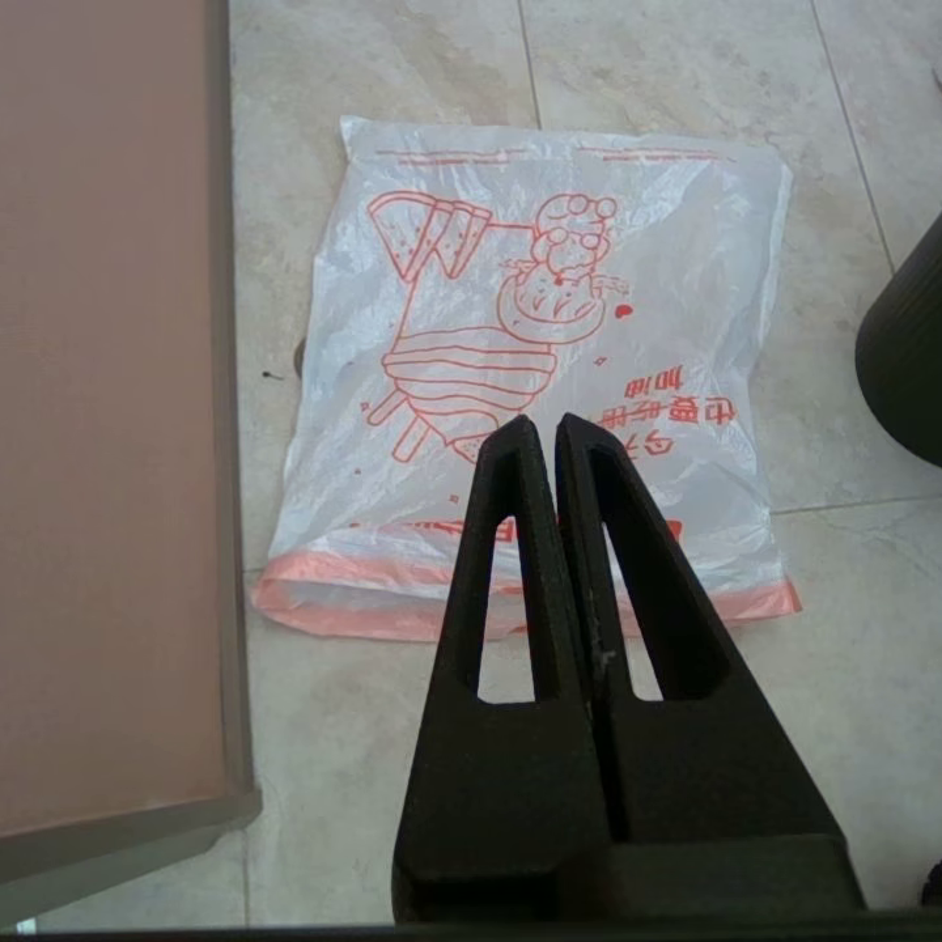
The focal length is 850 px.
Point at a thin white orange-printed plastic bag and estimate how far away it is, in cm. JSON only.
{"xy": [544, 263], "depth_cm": 74.1}
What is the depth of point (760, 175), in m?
0.760
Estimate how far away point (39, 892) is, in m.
0.356
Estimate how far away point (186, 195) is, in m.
0.648
